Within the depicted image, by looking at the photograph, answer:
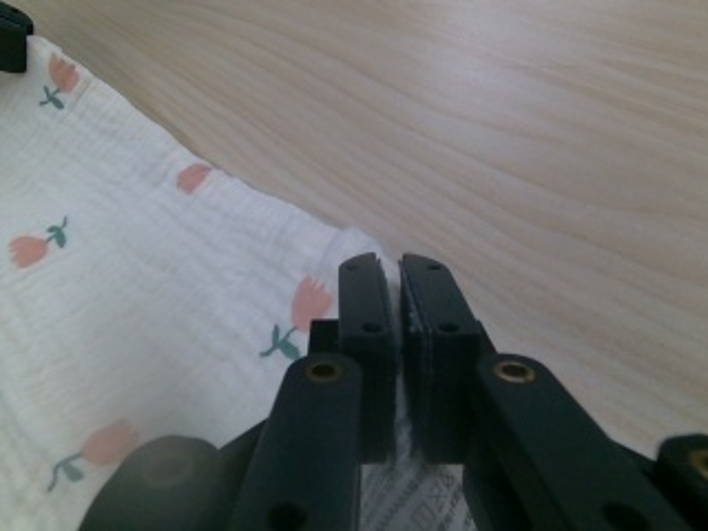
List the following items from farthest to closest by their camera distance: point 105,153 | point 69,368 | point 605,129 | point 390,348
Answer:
point 105,153, point 605,129, point 69,368, point 390,348

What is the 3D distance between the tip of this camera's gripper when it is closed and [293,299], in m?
0.04

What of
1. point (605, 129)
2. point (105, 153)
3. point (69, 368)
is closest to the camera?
point (69, 368)

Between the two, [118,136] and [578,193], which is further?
[118,136]

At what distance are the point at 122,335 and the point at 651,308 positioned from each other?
0.16 meters

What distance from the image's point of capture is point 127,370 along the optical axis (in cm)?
14.3

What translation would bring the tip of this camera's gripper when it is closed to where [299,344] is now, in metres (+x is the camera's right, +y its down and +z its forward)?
(-0.022, 0.015, 0.021)

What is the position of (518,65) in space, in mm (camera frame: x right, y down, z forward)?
(68, -83, 200)

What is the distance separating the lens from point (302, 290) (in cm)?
14.9

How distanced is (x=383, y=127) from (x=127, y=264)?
113 mm

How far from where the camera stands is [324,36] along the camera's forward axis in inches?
9.49

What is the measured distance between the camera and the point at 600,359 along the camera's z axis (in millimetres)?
129

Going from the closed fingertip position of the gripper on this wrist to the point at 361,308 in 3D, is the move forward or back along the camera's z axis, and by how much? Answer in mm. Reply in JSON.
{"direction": "back", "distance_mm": 29}

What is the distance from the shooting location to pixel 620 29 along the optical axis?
0.651 ft

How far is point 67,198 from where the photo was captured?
0.21m

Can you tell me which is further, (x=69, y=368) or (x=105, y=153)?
(x=105, y=153)

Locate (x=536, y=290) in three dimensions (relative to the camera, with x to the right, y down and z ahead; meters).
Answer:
(0.054, 0.008, 0.143)

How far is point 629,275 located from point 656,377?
0.101 feet

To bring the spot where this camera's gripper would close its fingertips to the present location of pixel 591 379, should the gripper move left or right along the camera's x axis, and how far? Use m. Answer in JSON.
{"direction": "right", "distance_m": 0.055}

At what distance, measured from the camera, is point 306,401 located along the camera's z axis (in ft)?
0.21

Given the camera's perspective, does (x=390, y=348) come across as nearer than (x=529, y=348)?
Yes

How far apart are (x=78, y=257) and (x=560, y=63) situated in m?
0.21

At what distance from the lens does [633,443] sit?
0.383ft

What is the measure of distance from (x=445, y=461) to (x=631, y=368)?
75 mm

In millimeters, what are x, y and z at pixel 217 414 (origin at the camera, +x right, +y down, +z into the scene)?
(-35, 38, 121)

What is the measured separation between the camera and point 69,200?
0.20 metres
